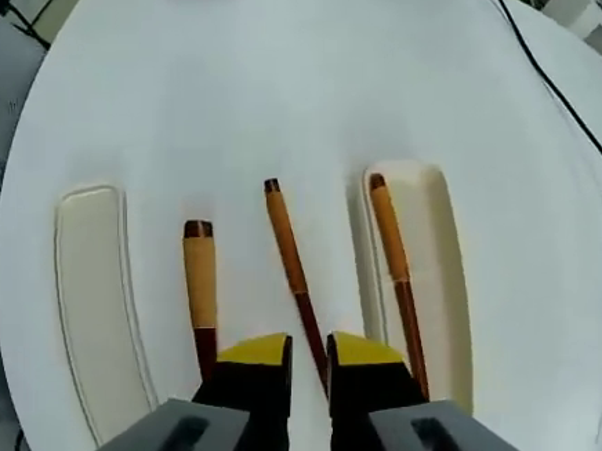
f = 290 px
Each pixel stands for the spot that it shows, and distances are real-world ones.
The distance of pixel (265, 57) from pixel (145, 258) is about 0.158 m.
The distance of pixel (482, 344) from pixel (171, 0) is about 0.382 m.
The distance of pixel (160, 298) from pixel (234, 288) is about 0.041 m.
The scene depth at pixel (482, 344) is 0.155 m.
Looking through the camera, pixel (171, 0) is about 0.195 m away.
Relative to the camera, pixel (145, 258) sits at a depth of 0.144 m.
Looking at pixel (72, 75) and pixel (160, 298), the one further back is pixel (72, 75).
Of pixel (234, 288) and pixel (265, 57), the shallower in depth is pixel (234, 288).
